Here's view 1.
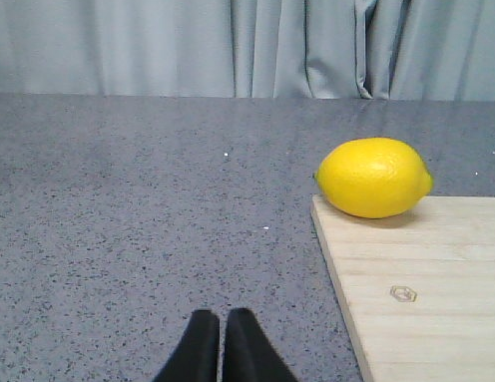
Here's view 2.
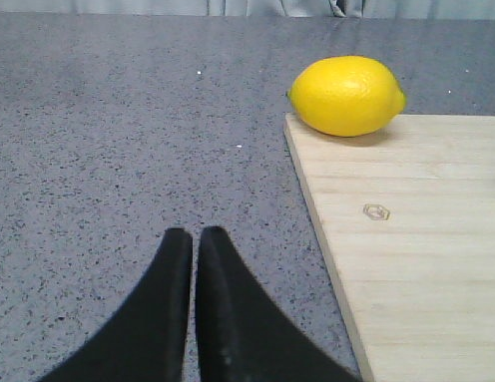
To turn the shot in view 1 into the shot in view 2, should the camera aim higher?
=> No
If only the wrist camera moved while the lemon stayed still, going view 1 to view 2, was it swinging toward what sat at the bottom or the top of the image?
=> The bottom
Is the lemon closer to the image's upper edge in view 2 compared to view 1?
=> Yes
